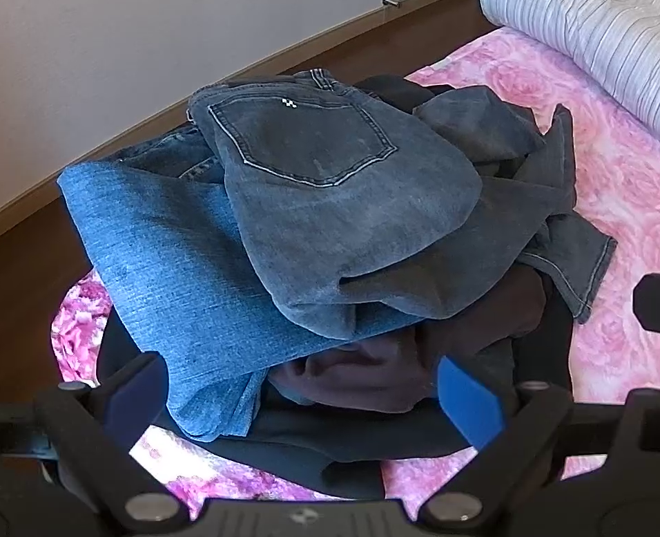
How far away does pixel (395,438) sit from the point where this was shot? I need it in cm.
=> ~40.7 centimetres.
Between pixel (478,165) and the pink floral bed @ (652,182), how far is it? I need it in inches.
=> ~15.5 inches.
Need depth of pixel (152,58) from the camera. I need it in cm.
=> ~129.5 centimetres.
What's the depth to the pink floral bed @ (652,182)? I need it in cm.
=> ~68.6 centimetres.
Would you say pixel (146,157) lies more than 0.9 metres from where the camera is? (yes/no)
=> No.
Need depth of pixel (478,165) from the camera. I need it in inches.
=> ~19.8 inches.
